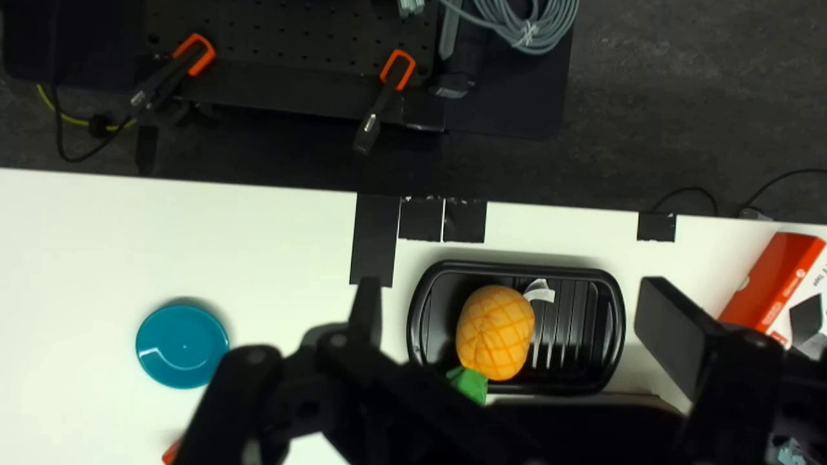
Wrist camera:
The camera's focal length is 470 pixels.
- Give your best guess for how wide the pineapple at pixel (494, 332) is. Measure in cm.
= 7.7
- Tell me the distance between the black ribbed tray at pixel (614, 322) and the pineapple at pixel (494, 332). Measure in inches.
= 6.7
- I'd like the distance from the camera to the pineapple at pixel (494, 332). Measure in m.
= 0.481
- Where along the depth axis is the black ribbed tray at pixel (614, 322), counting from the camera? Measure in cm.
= 55.5
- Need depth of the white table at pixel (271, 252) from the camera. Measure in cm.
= 53.8
